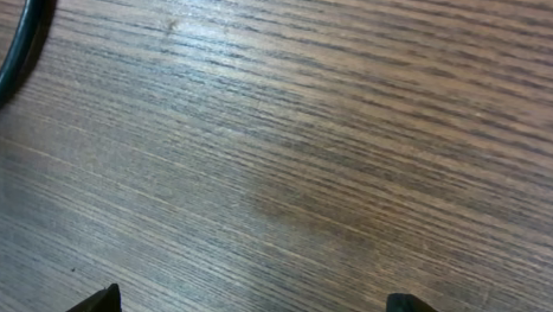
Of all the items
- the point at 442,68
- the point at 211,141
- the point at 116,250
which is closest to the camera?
the point at 442,68

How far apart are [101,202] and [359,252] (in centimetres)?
9.6

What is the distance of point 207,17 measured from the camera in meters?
0.117

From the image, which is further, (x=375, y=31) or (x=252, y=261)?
(x=252, y=261)

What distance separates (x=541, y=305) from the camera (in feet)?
0.326

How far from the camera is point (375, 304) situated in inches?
4.47

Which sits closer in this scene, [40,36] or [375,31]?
[375,31]

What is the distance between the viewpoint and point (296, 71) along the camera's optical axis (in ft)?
0.363

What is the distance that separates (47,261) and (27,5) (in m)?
0.102

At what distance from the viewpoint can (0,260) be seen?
16.7 cm

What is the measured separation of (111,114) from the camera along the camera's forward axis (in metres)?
0.134

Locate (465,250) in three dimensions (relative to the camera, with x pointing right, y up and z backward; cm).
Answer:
(5.0, -2.5, -10.3)

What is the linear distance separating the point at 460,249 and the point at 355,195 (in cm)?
3.1

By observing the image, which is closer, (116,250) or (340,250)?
(340,250)

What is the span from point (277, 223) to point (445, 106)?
5.8 cm

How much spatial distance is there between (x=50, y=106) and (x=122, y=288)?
7.6 cm

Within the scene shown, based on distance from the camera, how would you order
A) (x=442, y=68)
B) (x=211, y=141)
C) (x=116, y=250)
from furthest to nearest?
(x=116, y=250), (x=211, y=141), (x=442, y=68)

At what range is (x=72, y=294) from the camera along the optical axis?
0.509 feet

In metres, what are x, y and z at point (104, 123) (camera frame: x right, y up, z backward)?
(-0.062, 0.011, -0.135)

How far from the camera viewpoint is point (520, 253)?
99 mm

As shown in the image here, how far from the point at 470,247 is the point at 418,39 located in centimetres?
5.6

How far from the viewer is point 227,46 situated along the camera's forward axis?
0.380ft

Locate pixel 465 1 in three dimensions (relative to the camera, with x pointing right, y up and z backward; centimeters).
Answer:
(4.5, 3.7, -9.5)
